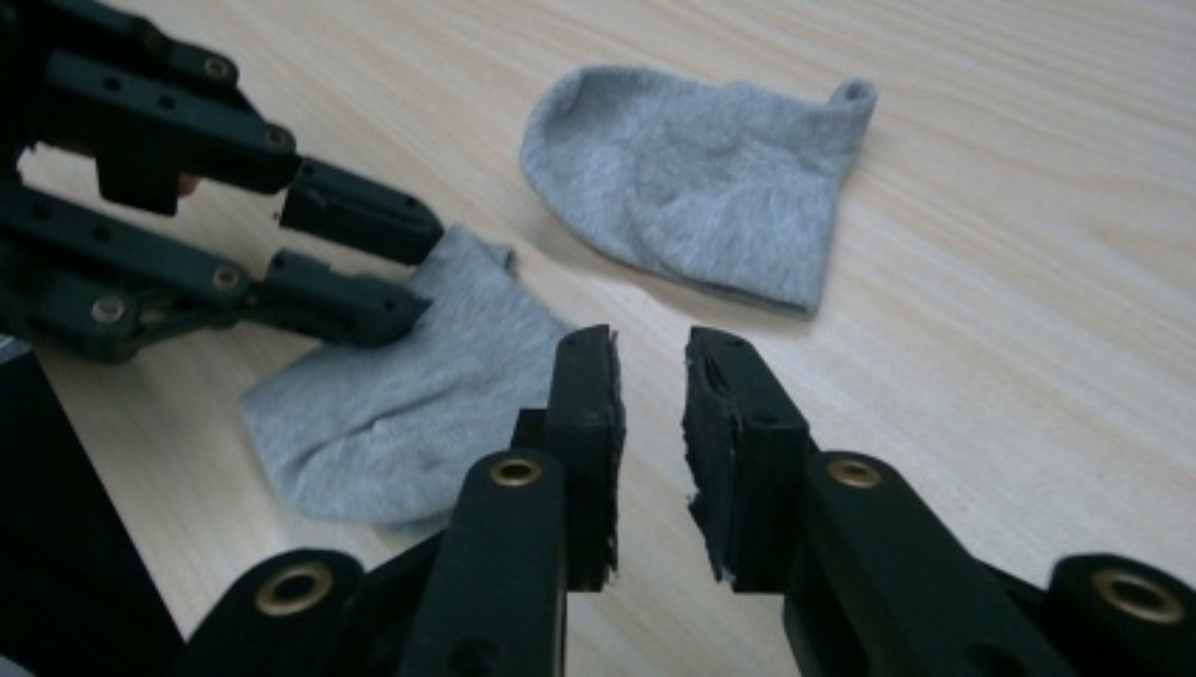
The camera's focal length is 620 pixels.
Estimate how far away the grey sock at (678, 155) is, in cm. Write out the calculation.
Actual size ≈ 9.2 cm
Edges: (532, 117), (835, 197)
Size in pixels = √((835 − 532)² + (197 − 117)²) = 313 px
Depth = focal length × actual size ÷ size in pixels = 620 × 9.2 ÷ 313 = 18.2 cm
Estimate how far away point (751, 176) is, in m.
0.184
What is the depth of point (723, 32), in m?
0.234
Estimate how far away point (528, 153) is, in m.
0.182
